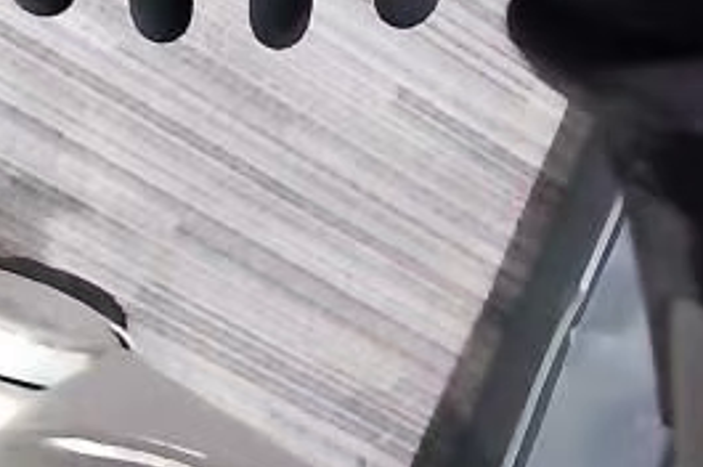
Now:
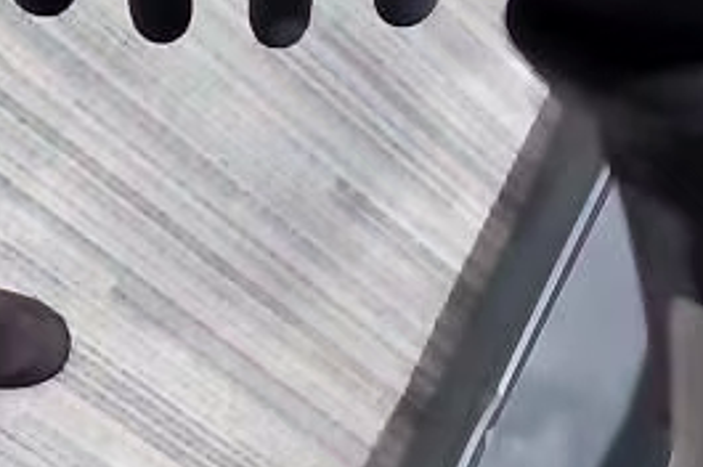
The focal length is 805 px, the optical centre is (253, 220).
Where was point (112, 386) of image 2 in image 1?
[187, 319]
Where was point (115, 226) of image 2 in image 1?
[171, 165]
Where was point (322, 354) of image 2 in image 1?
[396, 267]
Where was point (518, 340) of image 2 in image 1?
[597, 233]
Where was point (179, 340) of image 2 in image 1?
[248, 270]
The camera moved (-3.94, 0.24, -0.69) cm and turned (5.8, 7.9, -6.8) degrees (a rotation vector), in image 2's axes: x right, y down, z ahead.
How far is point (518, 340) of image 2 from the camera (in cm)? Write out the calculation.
Match in image 1: (597, 233)
Lens distortion: small
Corrected for the turn = (597, 233) rotated by (-5.8, -7.9, 6.8) degrees = (466, 345)
Shift in x = 466 - 518 = -52 px
Pixels from centre = 466 - 253 = 213 px
Depth = (focal length * move right - pixels from centre * move ahead) / shift = (805 * (-3.94) - 213 * (-0.69)) / (-52) = (-3171.7 - (-146.97)) / (-52) = -3024.73 / (-52) = 58.2 cm
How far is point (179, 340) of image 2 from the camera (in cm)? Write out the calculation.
Match in image 1: (248, 270)
Lens distortion: small
Corrected for the turn = (248, 270) rotated by (-5.8, -7.9, 6.8) degrees = (125, 346)
Shift in x = 125 - 179 = -54 px
Pixels from centre = 125 - 253 = -128 px
Depth = (focal length * move right - pixels from centre * move ahead) / shift = (805 * (-3.94) - (-128) * (-0.69)) / (-54) = (-3171.7 - 88.32) / (-54) = -3260.02 / (-54) = 60.4 cm
